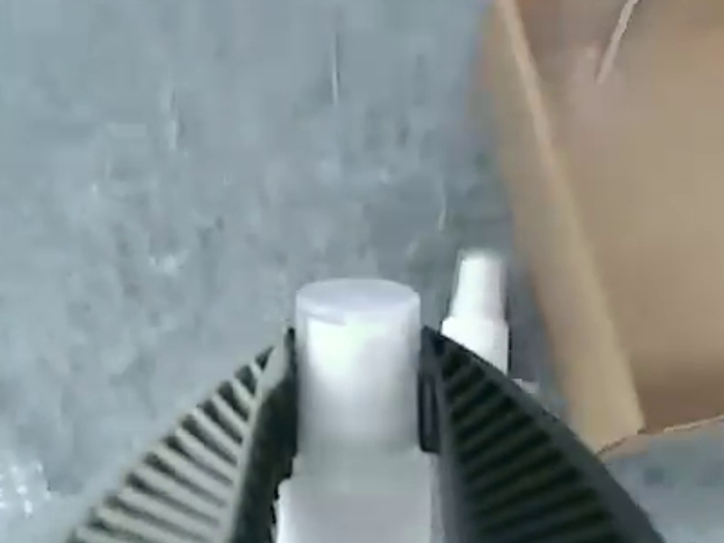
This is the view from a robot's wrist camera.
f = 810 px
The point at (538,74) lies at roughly 0.335m from the camera.
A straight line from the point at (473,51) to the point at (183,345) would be 0.174m long.
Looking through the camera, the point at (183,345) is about 0.297m away.
